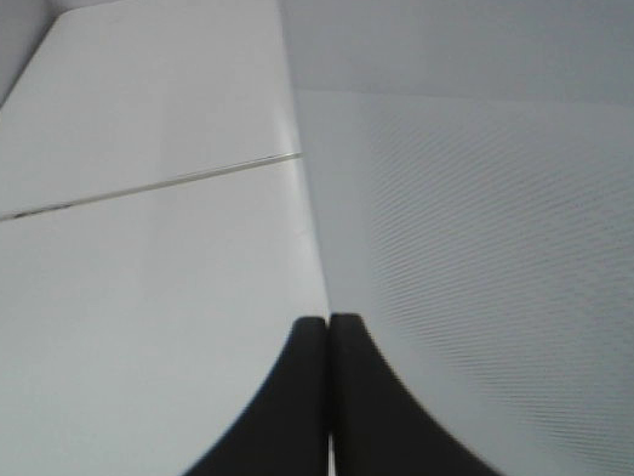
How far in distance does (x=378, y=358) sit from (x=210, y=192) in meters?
0.496

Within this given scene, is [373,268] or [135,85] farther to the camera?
[135,85]

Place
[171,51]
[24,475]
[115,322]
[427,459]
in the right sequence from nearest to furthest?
[427,459]
[24,475]
[115,322]
[171,51]

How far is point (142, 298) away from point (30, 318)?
3.52 inches

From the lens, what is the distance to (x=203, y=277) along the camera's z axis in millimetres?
483

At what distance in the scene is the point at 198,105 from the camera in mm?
735

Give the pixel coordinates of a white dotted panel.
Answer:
(526, 264)

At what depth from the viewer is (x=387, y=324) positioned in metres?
0.304

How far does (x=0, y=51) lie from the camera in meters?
0.882

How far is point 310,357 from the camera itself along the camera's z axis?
0.326 ft

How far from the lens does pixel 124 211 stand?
57.9cm

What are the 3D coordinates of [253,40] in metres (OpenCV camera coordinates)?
(-0.093, -0.291, 0.875)

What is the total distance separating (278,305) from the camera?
0.442 m

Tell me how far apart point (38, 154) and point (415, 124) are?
2.022ft

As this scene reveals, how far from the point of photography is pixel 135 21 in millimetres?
1042

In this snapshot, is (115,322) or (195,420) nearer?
(195,420)

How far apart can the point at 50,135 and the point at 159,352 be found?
0.435 m

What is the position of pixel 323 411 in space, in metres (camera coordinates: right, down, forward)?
(0.001, 0.026, 0.093)
